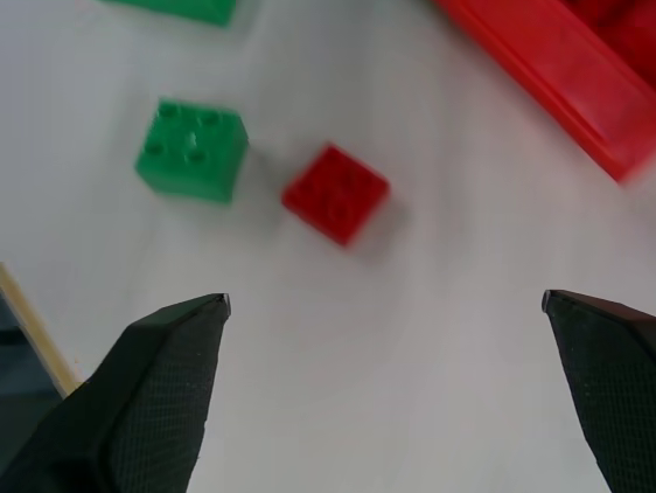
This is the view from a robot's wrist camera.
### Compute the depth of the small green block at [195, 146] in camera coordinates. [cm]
Around 17.3 centimetres.

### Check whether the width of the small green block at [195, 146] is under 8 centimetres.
Yes.

